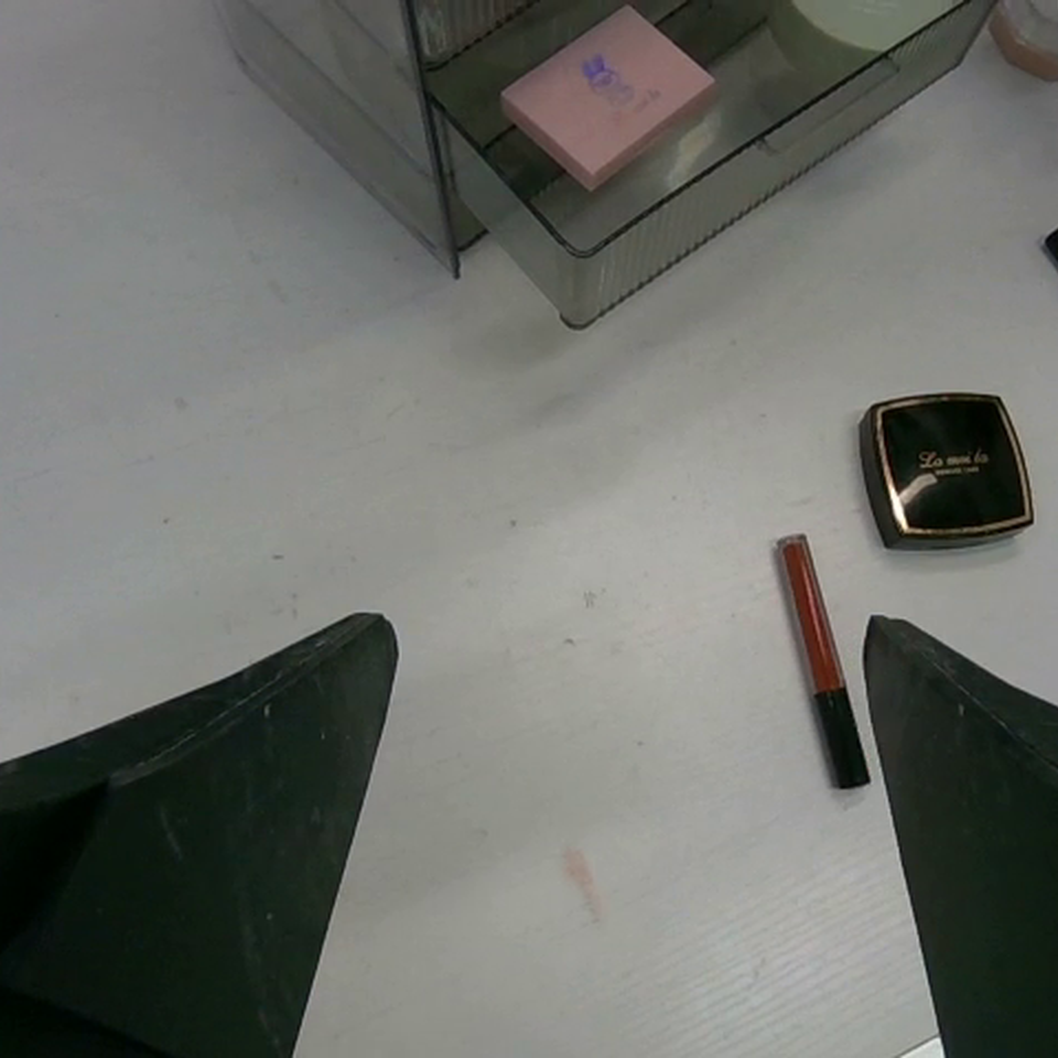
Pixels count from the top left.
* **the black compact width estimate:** 7.1 centimetres
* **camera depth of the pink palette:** 34.8 centimetres
